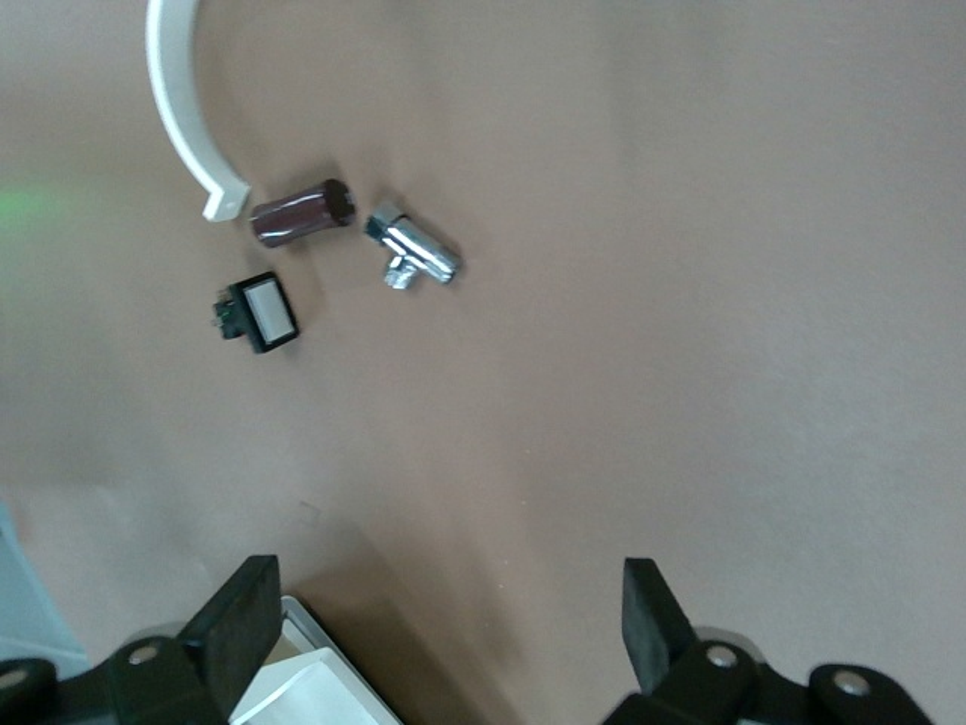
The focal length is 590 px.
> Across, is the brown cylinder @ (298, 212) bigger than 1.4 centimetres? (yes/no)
Yes
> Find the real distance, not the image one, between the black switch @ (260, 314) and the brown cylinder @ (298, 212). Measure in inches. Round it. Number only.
3
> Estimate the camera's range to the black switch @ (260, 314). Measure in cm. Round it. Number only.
40
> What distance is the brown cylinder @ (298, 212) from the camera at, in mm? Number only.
349
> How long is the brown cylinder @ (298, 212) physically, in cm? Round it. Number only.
7
